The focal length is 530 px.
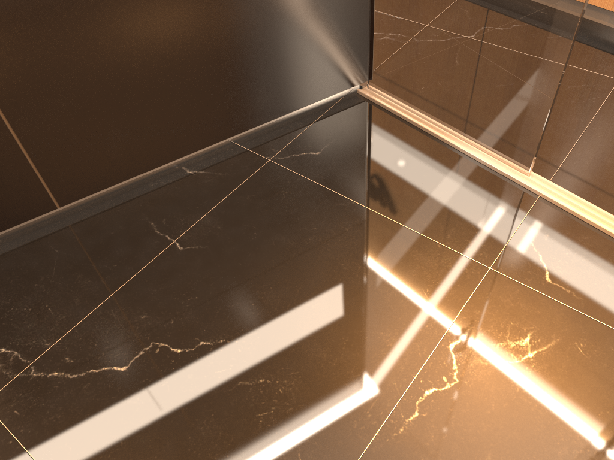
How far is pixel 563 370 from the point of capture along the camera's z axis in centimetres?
156

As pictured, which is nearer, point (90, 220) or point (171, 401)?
point (171, 401)

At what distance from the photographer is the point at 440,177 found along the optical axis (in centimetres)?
212

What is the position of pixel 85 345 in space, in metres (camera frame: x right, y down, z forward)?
(-0.72, 0.38, 1.73)

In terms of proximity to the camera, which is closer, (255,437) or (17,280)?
(255,437)

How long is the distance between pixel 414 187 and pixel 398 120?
43cm

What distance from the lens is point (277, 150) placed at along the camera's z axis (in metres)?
2.30

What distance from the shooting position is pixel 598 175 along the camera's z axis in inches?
81.3

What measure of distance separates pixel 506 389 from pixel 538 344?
7.6 inches

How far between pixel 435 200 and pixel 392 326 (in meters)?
0.59

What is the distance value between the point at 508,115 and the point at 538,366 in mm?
929

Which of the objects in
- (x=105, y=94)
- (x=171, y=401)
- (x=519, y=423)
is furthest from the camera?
(x=105, y=94)

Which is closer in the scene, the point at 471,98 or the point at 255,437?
the point at 255,437

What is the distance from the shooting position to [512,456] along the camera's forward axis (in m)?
1.41

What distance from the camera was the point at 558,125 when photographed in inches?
89.8

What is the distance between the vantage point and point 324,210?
2.05 m

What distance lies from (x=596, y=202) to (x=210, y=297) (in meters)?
1.45

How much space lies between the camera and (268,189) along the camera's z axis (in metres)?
2.15

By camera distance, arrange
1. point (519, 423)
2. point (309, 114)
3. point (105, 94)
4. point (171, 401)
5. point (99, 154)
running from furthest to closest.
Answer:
point (309, 114) > point (99, 154) > point (105, 94) > point (171, 401) > point (519, 423)

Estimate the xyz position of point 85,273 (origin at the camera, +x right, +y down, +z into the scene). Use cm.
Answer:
(-80, 16, 193)

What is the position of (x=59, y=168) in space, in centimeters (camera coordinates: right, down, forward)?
(-92, -23, 197)

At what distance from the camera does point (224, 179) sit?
2202 millimetres

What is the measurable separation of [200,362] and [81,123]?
0.96 metres
